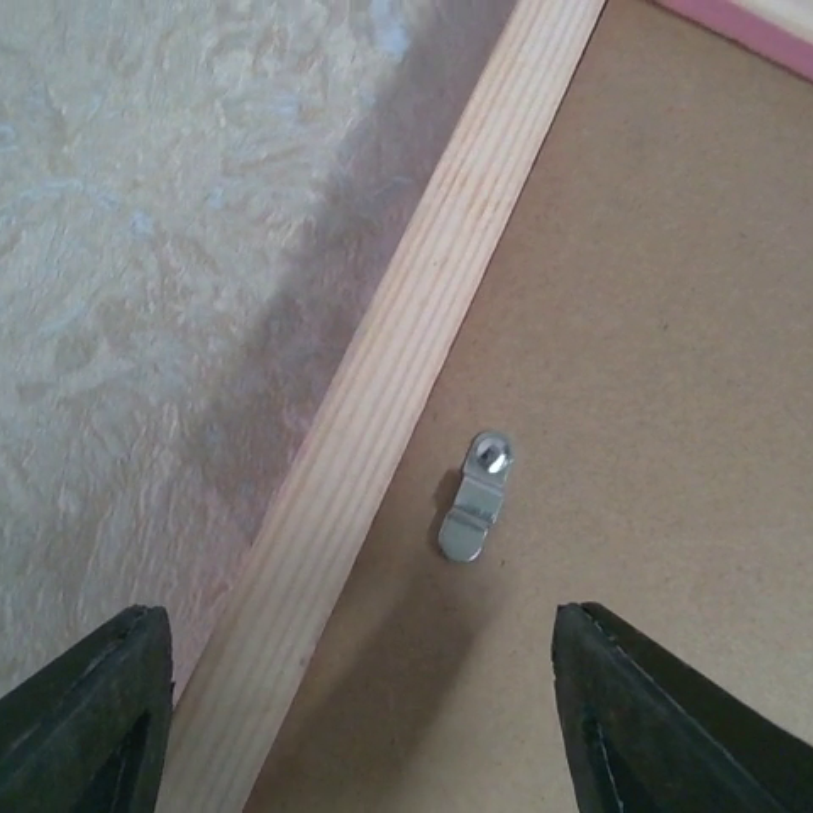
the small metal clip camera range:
122 mm
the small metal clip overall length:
25 mm
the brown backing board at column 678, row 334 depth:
135 mm
